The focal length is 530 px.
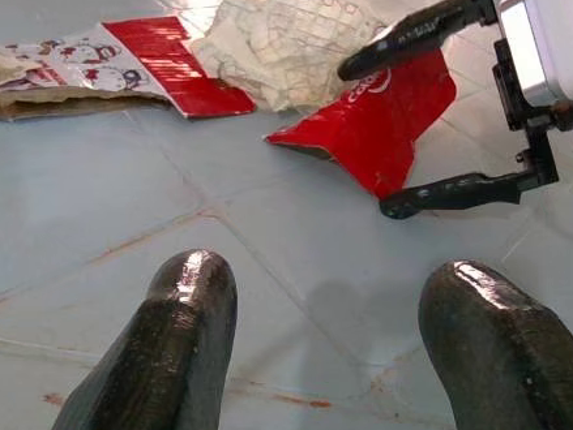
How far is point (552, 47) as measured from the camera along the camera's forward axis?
196 mm

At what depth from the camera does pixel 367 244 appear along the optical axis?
9.56 inches

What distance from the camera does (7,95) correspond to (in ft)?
0.826

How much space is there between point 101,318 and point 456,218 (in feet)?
0.600

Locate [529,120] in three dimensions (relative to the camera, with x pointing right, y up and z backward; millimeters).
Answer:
(110, 43, -241)

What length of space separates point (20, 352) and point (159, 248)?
6.6cm

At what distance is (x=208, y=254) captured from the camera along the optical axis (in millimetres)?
102

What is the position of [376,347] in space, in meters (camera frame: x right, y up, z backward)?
(0.034, -0.049, -0.196)

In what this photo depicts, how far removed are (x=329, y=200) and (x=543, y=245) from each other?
0.117 meters

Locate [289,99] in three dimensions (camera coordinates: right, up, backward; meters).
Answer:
(0.002, 0.068, -0.317)

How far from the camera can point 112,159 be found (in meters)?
0.251

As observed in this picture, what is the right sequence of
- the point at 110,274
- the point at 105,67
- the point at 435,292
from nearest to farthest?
the point at 435,292 → the point at 110,274 → the point at 105,67

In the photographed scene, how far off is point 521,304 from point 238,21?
285 millimetres

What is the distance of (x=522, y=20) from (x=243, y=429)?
0.588 feet

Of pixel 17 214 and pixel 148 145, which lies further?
pixel 148 145

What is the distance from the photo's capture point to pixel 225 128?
0.972 ft

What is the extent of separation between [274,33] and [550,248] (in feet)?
0.649

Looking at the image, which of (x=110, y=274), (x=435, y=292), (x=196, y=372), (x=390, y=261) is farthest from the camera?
(x=390, y=261)

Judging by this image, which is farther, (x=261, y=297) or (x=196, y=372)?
(x=261, y=297)

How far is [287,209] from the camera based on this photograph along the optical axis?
0.822 ft

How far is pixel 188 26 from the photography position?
412 mm

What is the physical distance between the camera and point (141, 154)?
25.9cm

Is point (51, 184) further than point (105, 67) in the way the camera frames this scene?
No
